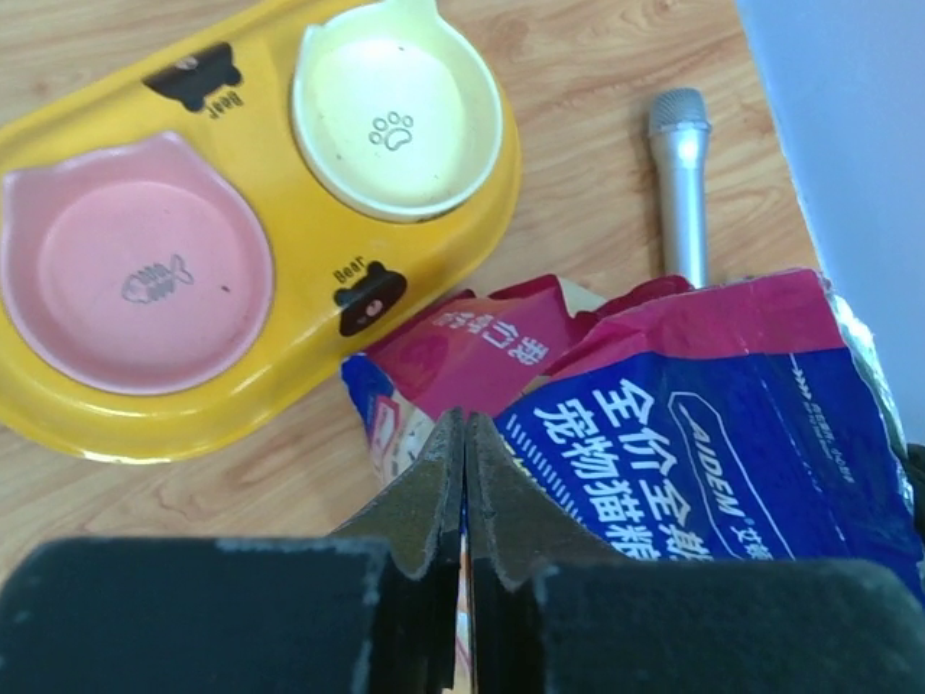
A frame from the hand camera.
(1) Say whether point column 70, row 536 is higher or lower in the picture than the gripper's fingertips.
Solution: In the picture, point column 70, row 536 appears lower than the gripper's fingertips.
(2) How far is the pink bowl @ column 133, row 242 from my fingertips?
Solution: Estimated at 0.279 metres.
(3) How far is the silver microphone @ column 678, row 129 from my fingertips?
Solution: Estimated at 0.412 metres.
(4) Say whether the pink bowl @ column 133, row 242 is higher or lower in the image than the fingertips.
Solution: The pink bowl @ column 133, row 242 is higher in the image.
